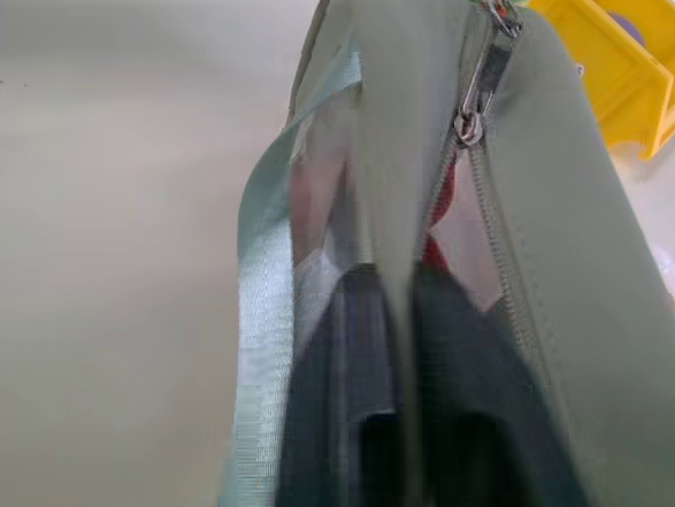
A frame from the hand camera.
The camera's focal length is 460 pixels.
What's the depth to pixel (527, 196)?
4.2 inches or so.

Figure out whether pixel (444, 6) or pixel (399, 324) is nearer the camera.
Pixel (399, 324) sits closer.

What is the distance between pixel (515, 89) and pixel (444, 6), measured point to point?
roughly 1.2 inches

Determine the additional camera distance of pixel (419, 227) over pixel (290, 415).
My estimate is 1.3 inches.

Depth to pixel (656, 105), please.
The depth is 14.4 inches.

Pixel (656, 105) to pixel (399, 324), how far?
They're about 15.9 inches apart.

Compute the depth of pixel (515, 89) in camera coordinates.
Estimated at 4.7 inches.

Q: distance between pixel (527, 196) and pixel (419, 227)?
It's about 1.3 inches.

